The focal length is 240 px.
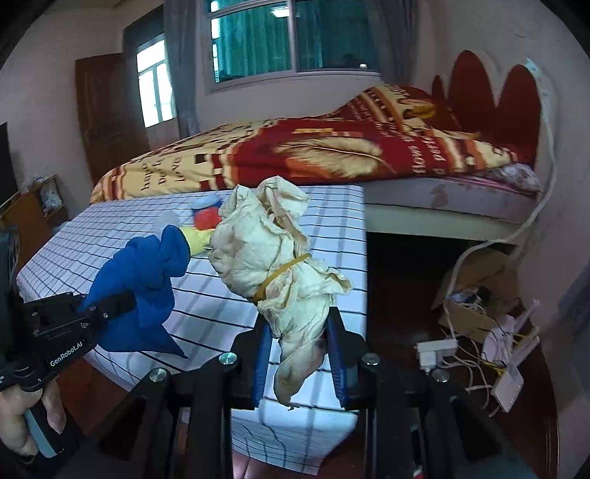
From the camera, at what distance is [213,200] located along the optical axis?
460 millimetres

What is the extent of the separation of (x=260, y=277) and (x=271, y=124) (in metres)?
1.292

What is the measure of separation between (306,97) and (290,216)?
82.09 inches

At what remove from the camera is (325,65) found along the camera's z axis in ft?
5.482

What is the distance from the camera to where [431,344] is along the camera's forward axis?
564mm

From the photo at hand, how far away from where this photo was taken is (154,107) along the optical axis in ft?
7.395

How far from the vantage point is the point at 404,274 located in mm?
904

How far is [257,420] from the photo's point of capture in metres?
0.172

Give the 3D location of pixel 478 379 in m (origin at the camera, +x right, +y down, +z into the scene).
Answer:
(0.570, 0.423, 0.456)

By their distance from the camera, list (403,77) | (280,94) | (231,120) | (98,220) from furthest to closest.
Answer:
1. (231,120)
2. (280,94)
3. (403,77)
4. (98,220)

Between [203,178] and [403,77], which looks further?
[403,77]

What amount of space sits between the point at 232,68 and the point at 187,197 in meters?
1.931

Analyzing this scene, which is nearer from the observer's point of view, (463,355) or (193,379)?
(193,379)

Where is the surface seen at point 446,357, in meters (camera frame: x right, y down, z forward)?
(0.475, 0.360, 0.553)

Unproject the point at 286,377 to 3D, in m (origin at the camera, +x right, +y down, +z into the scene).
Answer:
(-0.004, 0.067, 0.100)

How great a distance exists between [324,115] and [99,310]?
189.3 centimetres

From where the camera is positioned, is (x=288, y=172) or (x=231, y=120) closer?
(x=288, y=172)

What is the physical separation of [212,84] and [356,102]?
1401 millimetres

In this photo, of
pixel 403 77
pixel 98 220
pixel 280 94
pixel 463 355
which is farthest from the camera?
pixel 280 94

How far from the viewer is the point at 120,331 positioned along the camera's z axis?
159mm

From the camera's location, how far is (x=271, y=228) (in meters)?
0.111

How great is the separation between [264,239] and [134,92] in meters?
3.225

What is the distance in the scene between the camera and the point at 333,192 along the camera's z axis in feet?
1.844
